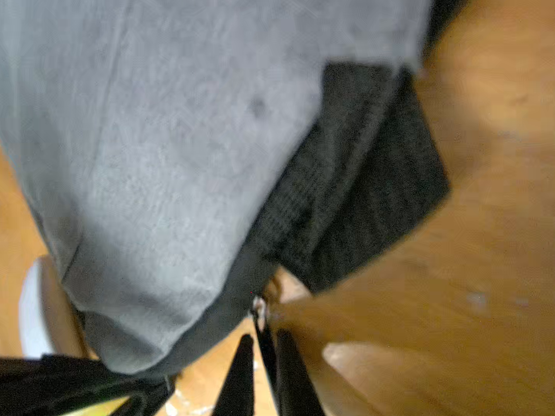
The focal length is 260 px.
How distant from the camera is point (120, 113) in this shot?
0.087 meters

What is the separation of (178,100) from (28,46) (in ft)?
0.393

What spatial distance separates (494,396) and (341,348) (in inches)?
1.43

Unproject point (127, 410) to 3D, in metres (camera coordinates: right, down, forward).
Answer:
(-0.065, 0.081, 0.108)

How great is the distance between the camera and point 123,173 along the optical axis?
9.1 centimetres

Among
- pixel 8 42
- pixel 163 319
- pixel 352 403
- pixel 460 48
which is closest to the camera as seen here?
pixel 460 48

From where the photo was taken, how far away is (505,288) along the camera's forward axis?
6.6 centimetres

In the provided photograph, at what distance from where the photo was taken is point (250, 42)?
0.061 meters

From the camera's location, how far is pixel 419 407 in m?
0.077

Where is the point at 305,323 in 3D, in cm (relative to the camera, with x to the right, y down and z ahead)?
(0.9, 3.7, 9.1)

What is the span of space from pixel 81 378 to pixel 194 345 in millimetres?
46

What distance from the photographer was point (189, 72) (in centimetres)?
7.0

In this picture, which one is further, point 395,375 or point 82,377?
point 82,377

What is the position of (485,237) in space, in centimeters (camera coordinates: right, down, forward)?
(4.9, 0.6, 6.6)

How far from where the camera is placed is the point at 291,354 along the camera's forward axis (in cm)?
8.3

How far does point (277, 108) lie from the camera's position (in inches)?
2.46

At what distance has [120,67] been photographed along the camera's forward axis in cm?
8.3

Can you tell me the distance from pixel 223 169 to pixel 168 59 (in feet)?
0.113

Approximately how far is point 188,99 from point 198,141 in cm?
1.1

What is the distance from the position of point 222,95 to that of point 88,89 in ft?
0.223

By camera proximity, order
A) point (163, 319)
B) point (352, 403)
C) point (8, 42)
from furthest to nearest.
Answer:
point (8, 42) → point (163, 319) → point (352, 403)

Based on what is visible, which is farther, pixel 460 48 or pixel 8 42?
pixel 8 42
